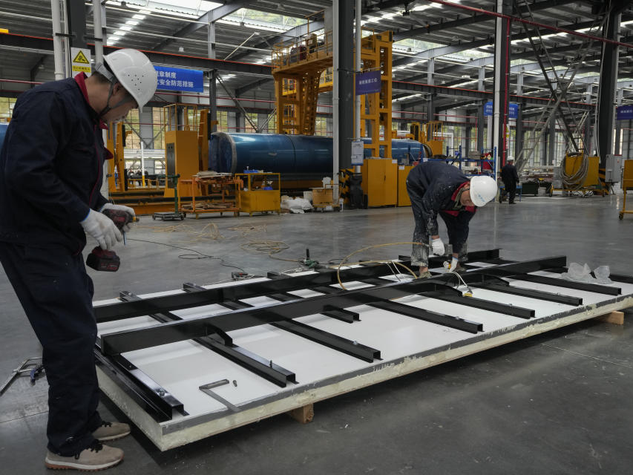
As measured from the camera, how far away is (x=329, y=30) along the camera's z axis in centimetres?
1470

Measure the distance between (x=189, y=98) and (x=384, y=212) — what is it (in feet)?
60.9

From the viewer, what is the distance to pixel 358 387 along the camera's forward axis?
2346 millimetres

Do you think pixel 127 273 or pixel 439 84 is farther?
pixel 439 84

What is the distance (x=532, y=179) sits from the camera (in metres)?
28.1

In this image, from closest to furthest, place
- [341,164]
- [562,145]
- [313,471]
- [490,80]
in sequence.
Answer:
[313,471], [341,164], [490,80], [562,145]

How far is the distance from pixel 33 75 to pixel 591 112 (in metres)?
32.9

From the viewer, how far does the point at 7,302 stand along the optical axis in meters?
4.33

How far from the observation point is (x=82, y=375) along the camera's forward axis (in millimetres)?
1887

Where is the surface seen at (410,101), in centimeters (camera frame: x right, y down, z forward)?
(689, -1003, 3631)

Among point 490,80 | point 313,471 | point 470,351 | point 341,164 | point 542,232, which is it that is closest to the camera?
point 313,471

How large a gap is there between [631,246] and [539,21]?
58.1 ft

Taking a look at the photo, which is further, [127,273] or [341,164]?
[341,164]

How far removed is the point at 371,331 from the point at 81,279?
176cm

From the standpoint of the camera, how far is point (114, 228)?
1912 mm

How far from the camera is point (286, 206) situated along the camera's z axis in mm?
14153

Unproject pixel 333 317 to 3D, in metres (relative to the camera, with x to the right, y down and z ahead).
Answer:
(0.12, 0.55, 3.38)

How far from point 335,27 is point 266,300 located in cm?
1184

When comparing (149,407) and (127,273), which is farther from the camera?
(127,273)

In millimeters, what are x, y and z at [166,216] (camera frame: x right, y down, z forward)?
(-3682, -519, 12080)

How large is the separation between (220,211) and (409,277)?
28.1 ft

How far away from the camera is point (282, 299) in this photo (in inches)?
150

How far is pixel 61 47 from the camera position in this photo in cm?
900
